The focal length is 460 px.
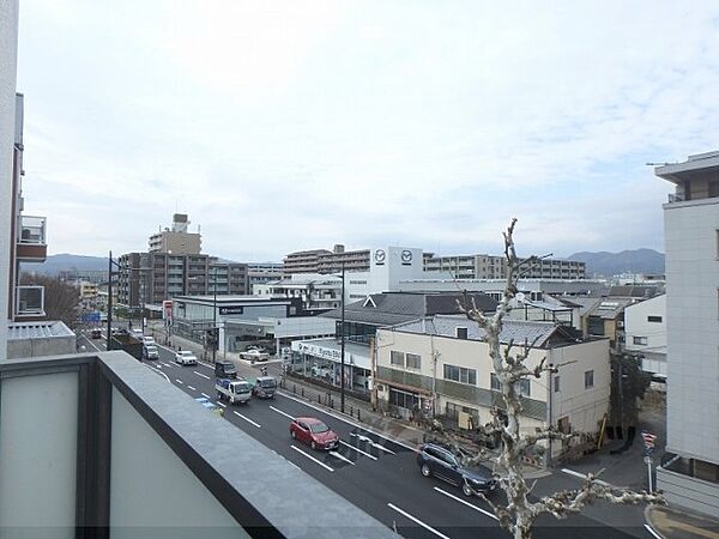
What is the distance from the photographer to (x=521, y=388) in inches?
534

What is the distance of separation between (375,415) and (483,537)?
29.9ft

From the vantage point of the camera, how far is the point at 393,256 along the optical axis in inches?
1811

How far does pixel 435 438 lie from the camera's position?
14320 mm

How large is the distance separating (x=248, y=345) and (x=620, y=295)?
28.0 metres

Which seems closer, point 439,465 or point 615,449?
point 439,465

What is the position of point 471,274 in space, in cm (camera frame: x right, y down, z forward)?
(1531, 74, 6216)

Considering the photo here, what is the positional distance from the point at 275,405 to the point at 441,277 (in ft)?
124

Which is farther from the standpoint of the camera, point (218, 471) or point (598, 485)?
point (598, 485)

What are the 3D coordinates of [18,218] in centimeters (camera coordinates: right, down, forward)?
(-979, -146, 1306)

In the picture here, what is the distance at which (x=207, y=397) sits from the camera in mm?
19875

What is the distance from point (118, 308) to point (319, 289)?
2813 centimetres

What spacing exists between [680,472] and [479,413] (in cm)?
543

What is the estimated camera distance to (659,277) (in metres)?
67.0

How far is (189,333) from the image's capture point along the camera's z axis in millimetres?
37875

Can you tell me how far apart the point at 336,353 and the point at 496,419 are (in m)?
16.2

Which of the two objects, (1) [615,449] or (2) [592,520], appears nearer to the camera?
(2) [592,520]

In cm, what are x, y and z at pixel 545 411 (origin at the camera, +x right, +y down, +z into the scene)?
(535, 408, 1306)

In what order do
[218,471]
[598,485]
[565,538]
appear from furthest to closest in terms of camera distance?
1. [565,538]
2. [598,485]
3. [218,471]

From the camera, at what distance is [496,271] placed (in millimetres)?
63562

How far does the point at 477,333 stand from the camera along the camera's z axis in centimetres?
1595

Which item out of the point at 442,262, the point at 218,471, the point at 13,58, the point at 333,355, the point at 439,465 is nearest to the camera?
the point at 218,471

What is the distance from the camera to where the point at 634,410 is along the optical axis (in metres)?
16.0
